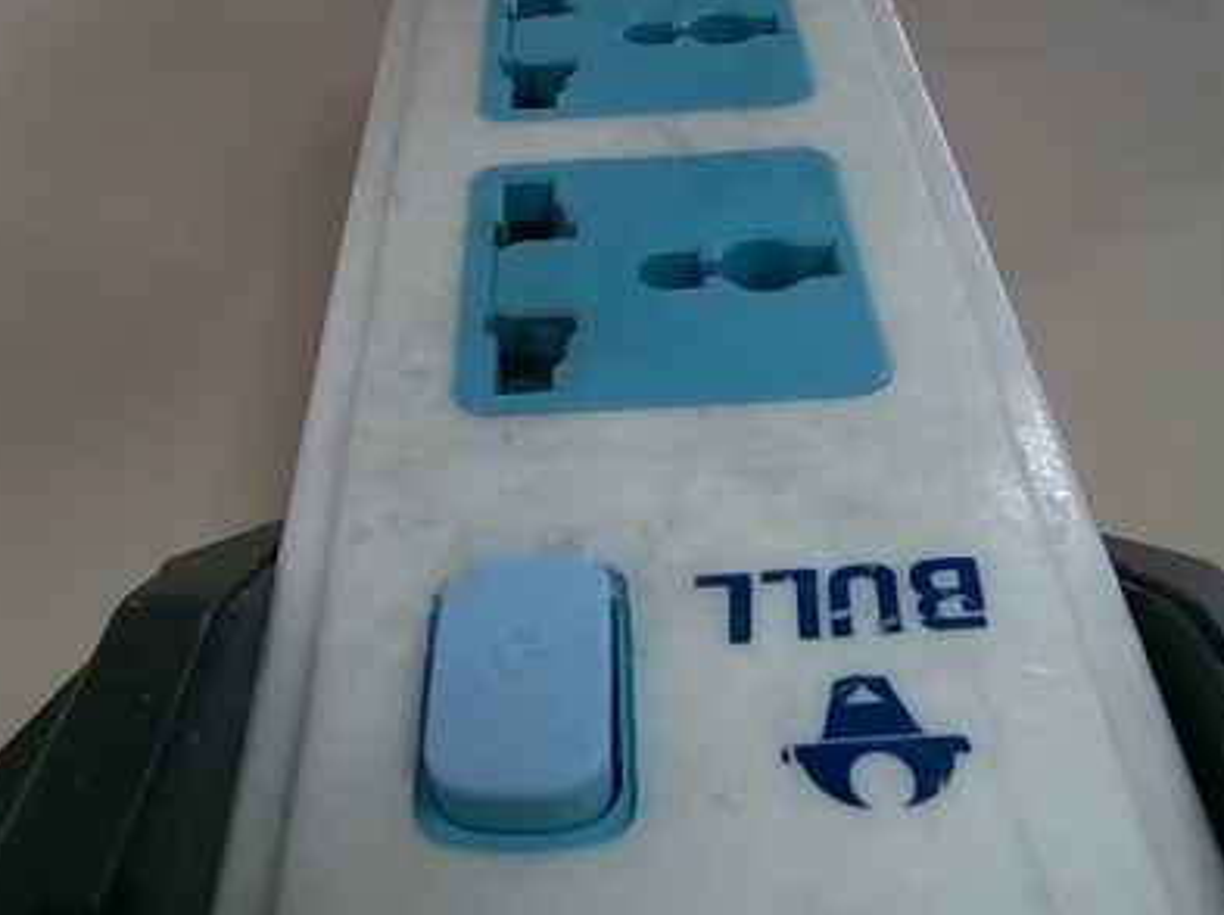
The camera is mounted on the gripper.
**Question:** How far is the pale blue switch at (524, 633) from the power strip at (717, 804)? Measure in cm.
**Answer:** Best guess: 1.4 centimeters.

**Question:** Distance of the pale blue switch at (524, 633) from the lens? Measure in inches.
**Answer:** The pale blue switch at (524, 633) sits about 2.8 inches away.

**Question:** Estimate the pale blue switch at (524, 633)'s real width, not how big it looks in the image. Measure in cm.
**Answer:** Just about 1.0 centimeters.

